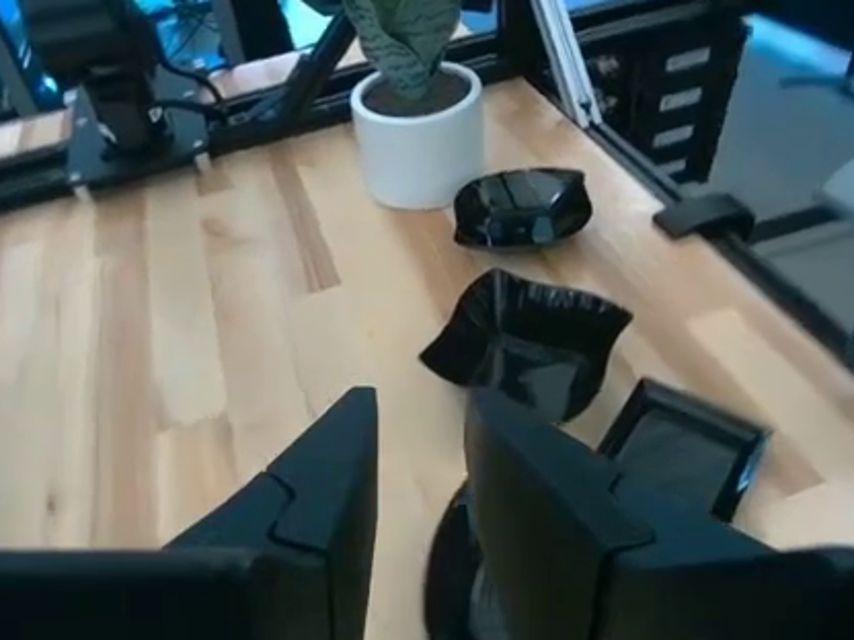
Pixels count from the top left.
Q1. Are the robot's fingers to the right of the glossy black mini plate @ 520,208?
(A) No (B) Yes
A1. A

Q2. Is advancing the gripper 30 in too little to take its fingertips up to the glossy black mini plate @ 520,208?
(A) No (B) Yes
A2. A

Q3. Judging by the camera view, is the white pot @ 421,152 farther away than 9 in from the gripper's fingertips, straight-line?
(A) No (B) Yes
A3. B

